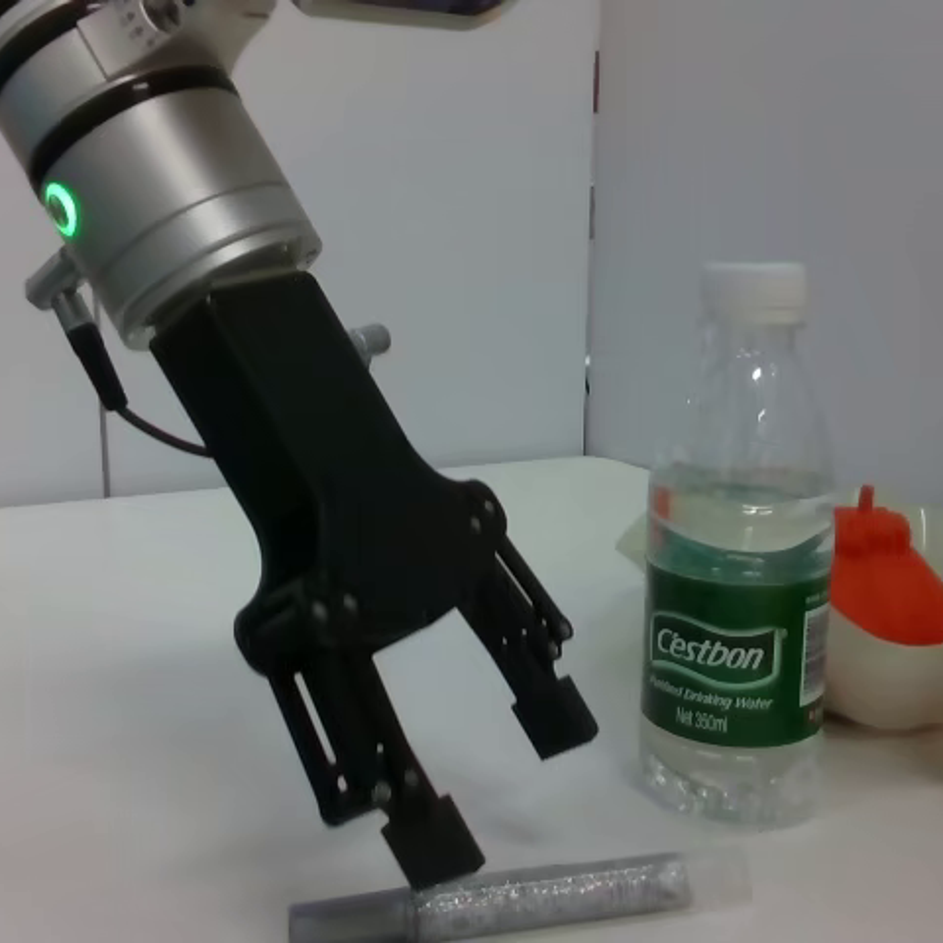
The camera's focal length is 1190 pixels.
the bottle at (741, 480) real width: 56 mm
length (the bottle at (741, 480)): 173 mm
